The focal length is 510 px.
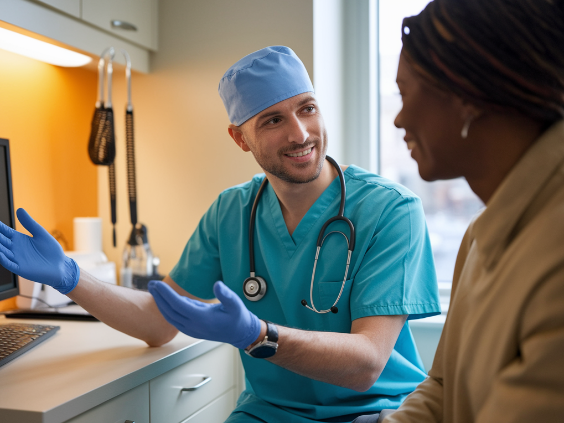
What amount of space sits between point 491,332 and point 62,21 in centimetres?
148

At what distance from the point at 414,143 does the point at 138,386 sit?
2.63 ft

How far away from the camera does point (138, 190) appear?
79.4 inches

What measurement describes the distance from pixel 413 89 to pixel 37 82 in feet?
5.12

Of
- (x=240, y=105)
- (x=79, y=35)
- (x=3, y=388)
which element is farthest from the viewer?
(x=79, y=35)

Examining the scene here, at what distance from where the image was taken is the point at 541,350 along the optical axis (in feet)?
1.70

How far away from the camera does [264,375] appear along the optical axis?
1.29 meters

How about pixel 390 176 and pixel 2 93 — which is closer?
pixel 2 93

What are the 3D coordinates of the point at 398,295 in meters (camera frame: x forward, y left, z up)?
(1.11, -0.25, -0.18)

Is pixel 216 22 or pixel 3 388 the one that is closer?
pixel 3 388

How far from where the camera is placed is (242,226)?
1392 mm

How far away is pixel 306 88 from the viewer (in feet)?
4.46

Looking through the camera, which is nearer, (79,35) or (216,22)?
(79,35)

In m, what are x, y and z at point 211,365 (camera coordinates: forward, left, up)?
(1.44, 0.20, -0.44)

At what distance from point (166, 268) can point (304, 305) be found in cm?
90

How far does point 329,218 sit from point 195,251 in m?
0.40

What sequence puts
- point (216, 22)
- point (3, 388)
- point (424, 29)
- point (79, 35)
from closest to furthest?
point (424, 29) → point (3, 388) → point (79, 35) → point (216, 22)

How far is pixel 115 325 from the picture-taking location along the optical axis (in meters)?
1.27

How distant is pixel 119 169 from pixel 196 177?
334 mm

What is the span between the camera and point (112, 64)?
184 centimetres

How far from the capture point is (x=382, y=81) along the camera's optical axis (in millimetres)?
2194

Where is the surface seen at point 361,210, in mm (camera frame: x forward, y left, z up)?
(1262, -194, 3)

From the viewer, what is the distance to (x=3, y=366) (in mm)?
1070
